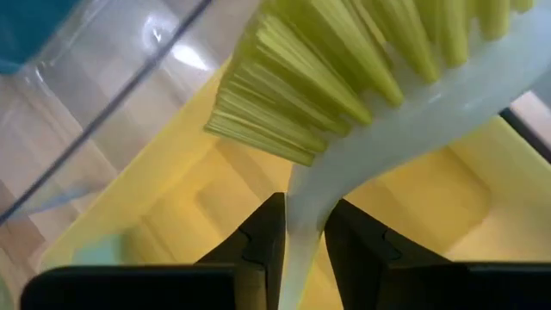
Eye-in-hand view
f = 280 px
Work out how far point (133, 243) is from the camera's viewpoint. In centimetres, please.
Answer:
23.3
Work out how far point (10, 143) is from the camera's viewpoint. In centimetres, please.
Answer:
25.2
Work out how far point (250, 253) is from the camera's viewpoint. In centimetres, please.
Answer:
6.1
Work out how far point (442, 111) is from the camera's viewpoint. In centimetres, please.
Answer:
7.8
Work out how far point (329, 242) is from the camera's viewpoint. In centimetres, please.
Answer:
9.4
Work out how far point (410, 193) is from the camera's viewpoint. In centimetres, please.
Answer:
19.1
